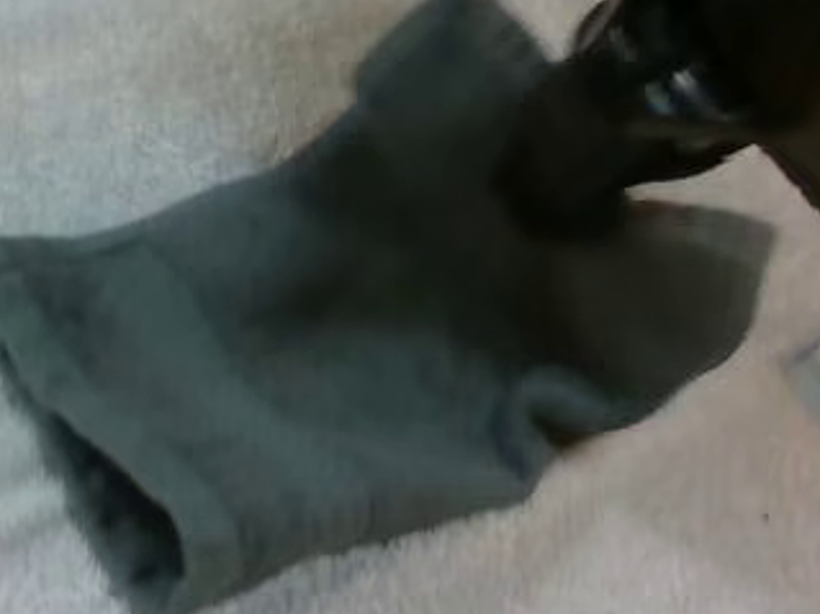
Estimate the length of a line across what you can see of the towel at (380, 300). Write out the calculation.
Actual size ≈ 13.3 cm
Opposite edges: (297, 154), (496, 505)
Apparent size = √((496 − 297)² + (505 − 154)²) = 403 px
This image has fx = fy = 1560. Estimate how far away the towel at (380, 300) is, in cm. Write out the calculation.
Depth = focal length × actual size ÷ apparent size = 1560 × 13.3 ÷ 403 = 51.5 cm
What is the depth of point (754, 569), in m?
0.547
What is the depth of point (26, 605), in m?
0.416
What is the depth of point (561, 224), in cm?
50.3
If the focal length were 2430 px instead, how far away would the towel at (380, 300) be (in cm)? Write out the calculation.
Depth = focal length × actual size ÷ apparent size = 2430 × 13.3 ÷ 403 = 80.2 cm
